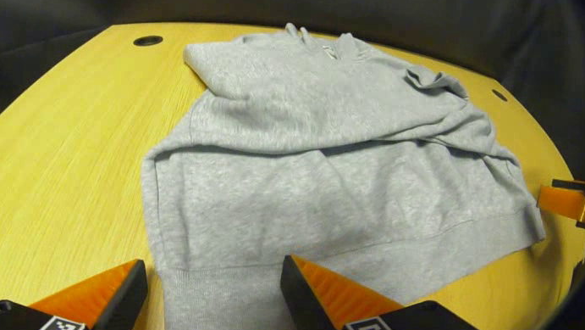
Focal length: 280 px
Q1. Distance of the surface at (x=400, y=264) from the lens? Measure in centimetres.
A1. ~17.5 centimetres

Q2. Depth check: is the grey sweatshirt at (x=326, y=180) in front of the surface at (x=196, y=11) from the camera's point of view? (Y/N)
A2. Y

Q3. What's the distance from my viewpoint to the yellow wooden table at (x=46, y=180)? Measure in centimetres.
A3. ~15.6 centimetres

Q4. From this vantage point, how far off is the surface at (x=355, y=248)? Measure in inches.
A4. ~7.1 inches

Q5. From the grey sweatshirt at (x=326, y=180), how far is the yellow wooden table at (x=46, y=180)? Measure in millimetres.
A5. ~234 millimetres

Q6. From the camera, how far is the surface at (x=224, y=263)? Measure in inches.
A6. ~6.1 inches

